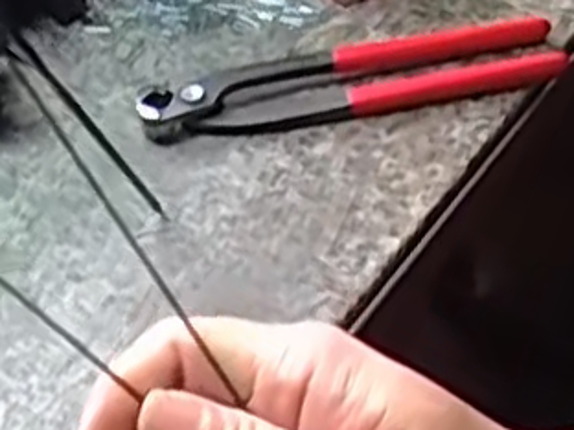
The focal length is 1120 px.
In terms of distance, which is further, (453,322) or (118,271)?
(453,322)

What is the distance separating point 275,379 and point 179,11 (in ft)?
1.085

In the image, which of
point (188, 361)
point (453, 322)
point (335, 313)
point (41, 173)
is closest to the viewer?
point (188, 361)

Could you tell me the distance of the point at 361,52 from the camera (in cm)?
52.3

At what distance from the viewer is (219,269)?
46.1cm

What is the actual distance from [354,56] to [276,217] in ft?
0.310

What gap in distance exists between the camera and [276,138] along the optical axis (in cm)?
50.5

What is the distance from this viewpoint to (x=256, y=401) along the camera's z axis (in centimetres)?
27.5

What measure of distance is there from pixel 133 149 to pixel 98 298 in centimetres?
8.0

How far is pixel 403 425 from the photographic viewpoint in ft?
0.859

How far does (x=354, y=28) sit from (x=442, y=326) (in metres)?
0.742

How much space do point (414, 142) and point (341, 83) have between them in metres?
0.050

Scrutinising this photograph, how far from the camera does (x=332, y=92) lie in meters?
0.526

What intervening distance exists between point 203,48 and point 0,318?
172 mm

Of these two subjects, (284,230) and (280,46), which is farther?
(280,46)

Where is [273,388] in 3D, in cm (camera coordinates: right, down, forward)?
(-0.3, 4.2, 27.2)

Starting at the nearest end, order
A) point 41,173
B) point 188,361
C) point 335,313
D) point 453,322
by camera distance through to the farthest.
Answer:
1. point 188,361
2. point 335,313
3. point 41,173
4. point 453,322

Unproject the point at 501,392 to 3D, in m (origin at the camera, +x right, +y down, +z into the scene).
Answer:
(0.245, 0.202, 1.286)

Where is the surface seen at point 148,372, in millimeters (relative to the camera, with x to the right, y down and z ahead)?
(-34, 38, 275)

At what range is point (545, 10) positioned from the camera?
0.559 m

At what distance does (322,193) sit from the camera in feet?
1.589

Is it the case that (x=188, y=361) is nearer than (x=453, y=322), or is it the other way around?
(x=188, y=361)

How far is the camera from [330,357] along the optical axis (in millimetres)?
272
